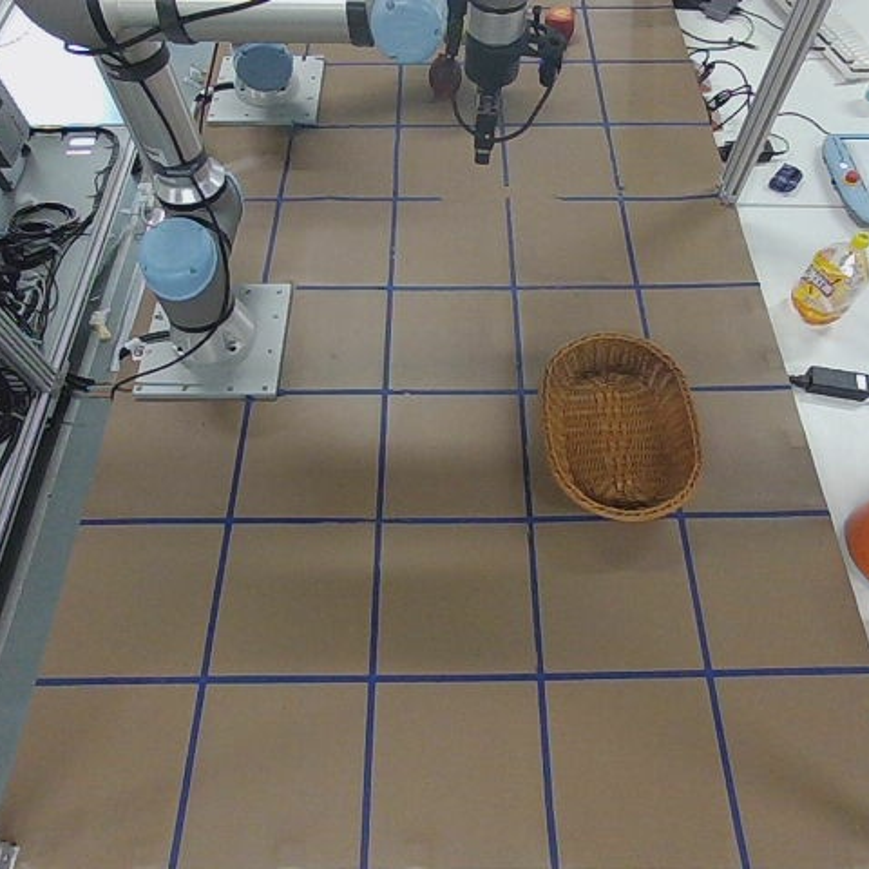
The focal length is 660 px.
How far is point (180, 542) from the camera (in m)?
1.050
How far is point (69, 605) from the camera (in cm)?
99.9
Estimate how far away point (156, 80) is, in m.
0.903
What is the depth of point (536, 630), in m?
0.976
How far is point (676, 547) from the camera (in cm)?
103.6
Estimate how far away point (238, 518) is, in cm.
106.6
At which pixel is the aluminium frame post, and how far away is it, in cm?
(801, 37), 109.7 cm
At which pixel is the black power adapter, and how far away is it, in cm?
(849, 384), 124.6 cm
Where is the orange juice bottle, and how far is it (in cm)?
(833, 276), 126.3 cm
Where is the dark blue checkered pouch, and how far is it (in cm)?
(786, 178), 152.5 cm
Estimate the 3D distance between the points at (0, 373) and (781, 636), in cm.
209.3
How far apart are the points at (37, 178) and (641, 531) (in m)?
2.507
